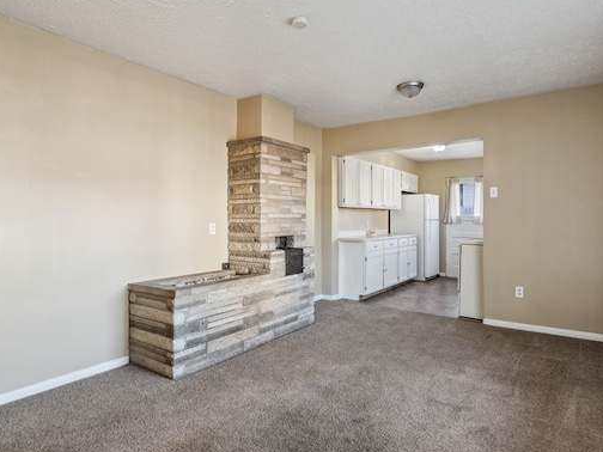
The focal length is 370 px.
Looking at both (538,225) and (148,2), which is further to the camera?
(538,225)

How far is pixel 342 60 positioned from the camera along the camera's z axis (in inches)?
119

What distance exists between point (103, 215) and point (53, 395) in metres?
1.28

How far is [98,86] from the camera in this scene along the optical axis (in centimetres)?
286

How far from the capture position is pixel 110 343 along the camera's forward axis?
2.94 metres

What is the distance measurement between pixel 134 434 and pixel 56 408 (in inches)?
26.8

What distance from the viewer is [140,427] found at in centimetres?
211

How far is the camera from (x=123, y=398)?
8.05 feet

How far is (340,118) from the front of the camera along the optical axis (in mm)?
4809

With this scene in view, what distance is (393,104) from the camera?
4172 millimetres

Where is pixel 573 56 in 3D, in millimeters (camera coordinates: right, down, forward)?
(2172, -1351, 2953)

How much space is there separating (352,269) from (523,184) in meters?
2.42

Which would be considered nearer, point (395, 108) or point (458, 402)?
point (458, 402)

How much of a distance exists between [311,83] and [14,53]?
2276 mm

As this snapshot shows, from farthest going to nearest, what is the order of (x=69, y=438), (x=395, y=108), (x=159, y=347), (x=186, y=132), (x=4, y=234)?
(x=395, y=108)
(x=186, y=132)
(x=159, y=347)
(x=4, y=234)
(x=69, y=438)

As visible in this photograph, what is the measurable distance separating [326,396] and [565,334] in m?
2.79

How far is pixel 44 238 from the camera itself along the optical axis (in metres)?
2.56

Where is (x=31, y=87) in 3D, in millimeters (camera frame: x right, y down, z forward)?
(-1828, -937, 2511)

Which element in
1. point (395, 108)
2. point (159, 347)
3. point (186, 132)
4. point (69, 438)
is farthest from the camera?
point (395, 108)

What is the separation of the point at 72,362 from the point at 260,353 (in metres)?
1.42

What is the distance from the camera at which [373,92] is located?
3.78 meters

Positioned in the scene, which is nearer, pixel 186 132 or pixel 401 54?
pixel 401 54

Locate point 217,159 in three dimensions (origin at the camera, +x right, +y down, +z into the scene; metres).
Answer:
(-0.86, -0.68, 3.80)
